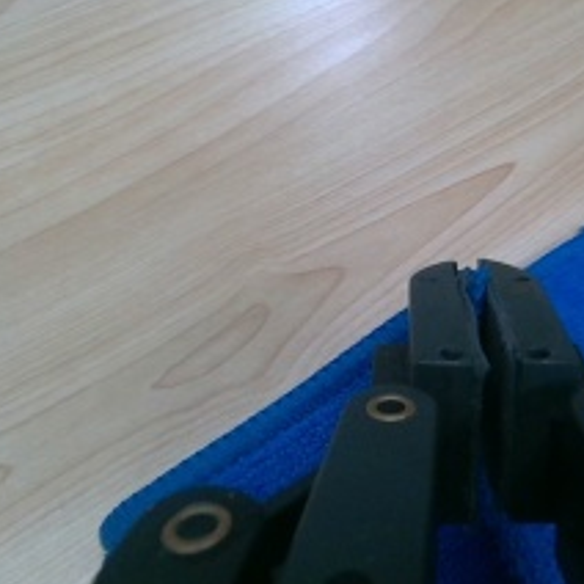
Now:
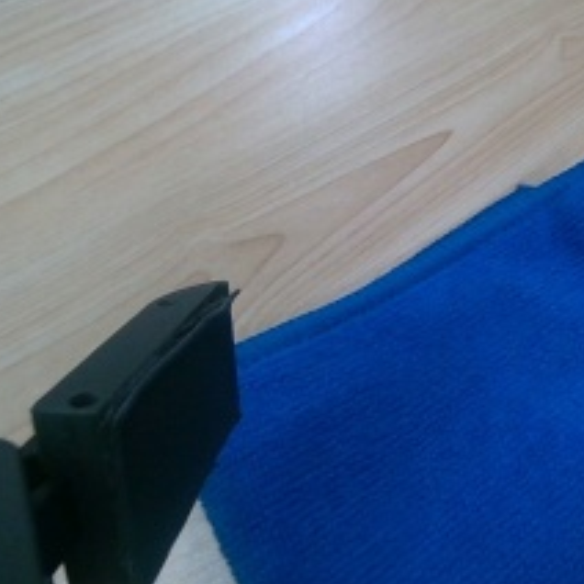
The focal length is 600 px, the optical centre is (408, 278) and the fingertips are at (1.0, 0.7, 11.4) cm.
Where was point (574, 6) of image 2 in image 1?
out of view
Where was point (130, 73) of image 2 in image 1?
[185, 88]
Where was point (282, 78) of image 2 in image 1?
[341, 100]
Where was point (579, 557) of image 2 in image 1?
out of view
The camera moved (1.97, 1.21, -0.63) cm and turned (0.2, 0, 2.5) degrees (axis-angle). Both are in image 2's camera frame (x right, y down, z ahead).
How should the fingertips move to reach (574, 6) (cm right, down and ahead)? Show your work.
In image 1: out of view, so can't triangulate
Depth ≈ 25.6 cm
Right of the camera = (x - centre x) · depth / focal length = (574 - 408) · 25.6 / 600 = 7.1 cm
Down from the camera = (y - centre y) · depth / focal length = (6 - 278) · 25.6 / 600 = -11.6 cm
From the fingertips = (right, down, depth) - fingertips = (7.1, -11.6, 25.6) - (1.0, 0.7, 11.4) = (6.1, -12.3, 14.2) cm
Between the fingers? no
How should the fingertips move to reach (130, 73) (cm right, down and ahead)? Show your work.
In image 1: (185, 88)
Lens distortion: small
With the camera's turn undone = (185, 88) rotated by (-0.2, 0, -2.5) degrees = (177, 100)
Shift in x = 177 - 130 = 47 px
Pixels from centre = 177 - 408 = -231 px
Depth = (focal length · move right - pixels from centre · move ahead) / shift = (600 · 1.97 - (-231) · (-0.63)) / 47 = (1182 - 145.53) / 47 = 1036.47 / 47 = 22.1 cm
Right of the camera = (x - centre x) · depth / focal length = (130 - 408) · 22.1 / 600 = -10.2 cm
Down from the camera = (y - centre y) · depth / focal length = (73 - 278) · 22.1 / 600 = -7.6 cm
From the fingertips = (right, down, depth) - fingertips = (-10.2, -7.6, 22.1) - (1.0, 0.7, 11.4) = (-11.2, -8.3, 10.7) cm
Between the fingers? no
